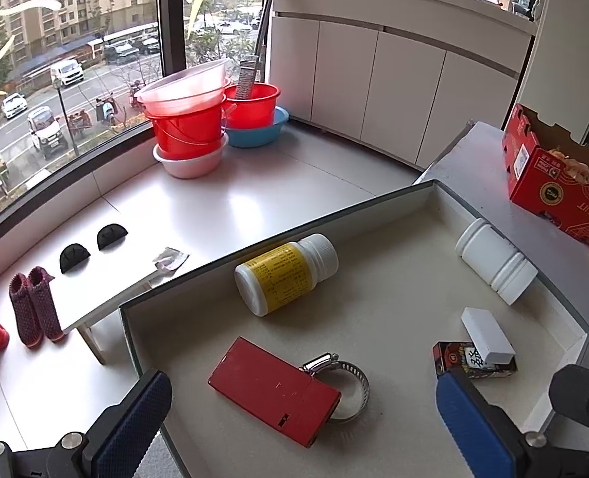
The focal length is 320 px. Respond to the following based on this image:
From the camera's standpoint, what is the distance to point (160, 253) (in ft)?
3.183

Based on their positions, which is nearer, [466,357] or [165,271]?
[466,357]

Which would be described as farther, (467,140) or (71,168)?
(71,168)

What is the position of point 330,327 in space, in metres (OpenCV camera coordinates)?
(0.023, 0.057, 0.198)

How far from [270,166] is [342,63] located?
22.48 inches

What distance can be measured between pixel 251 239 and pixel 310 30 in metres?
1.012

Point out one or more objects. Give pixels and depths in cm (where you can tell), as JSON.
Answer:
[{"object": "metal hose clamp", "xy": [348, 383], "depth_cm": 16.6}, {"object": "red cardboard box", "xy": [579, 198]}, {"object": "yellow-labelled bottle", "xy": [283, 280], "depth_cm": 18.8}, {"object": "shallow white tray", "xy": [530, 368], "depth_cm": 17.7}, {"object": "flat red box", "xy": [273, 396], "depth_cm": 14.6}, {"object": "white jar", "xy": [494, 260], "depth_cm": 21.2}]

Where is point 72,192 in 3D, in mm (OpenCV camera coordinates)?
(-918, -225, 1078)

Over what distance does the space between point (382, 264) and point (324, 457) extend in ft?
0.490

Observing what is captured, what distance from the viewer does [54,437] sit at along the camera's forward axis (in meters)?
0.510

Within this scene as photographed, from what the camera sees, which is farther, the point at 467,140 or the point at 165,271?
the point at 165,271

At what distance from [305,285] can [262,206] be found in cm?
98.2

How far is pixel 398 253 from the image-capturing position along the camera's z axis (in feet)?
0.820

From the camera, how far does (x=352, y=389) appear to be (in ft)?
0.539

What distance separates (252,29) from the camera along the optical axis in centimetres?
136.3

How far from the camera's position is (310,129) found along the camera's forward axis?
1.640 m

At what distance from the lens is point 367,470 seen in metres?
0.133

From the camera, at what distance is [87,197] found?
114.4cm
